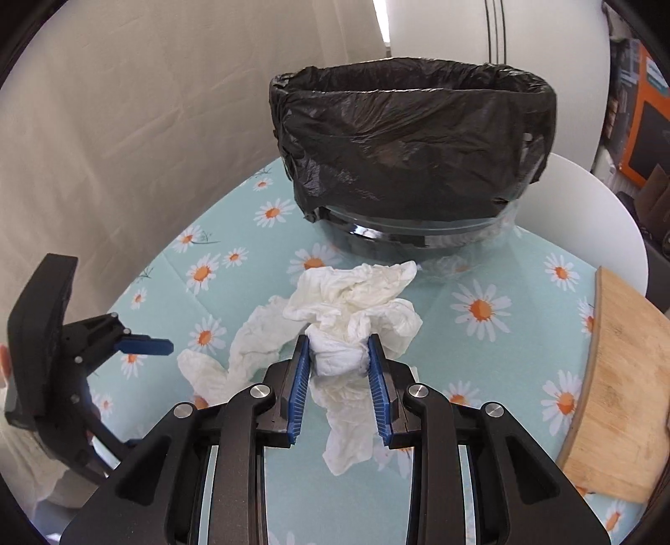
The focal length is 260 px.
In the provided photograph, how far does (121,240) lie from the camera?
455 millimetres

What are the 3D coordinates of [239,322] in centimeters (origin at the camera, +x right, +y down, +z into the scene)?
(-10.1, 4.6, 25.9)

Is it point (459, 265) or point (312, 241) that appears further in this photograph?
point (312, 241)

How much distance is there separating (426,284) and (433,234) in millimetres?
82

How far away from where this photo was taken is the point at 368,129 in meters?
0.111

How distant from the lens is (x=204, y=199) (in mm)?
605

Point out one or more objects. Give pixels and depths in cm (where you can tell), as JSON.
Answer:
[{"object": "white round seat", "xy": [586, 210]}, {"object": "black bag", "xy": [415, 138], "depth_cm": 10.8}, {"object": "wooden cutting board", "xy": [620, 377]}, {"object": "orange box", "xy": [641, 118]}, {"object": "crumpled white tissue", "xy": [356, 302], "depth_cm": 13.2}]

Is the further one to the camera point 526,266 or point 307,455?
point 526,266

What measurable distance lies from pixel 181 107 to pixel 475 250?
651 millimetres

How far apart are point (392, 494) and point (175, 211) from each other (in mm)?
692

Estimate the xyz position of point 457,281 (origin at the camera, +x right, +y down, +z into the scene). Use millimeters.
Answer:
(126, 3, 241)

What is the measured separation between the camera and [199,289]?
30.1cm

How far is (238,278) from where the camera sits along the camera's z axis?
11.76 inches

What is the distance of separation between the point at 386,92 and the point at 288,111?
0.236 feet

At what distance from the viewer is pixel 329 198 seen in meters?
0.159

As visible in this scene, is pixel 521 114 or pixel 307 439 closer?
pixel 521 114

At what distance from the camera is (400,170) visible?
0.389ft

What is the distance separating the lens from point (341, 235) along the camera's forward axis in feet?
0.766
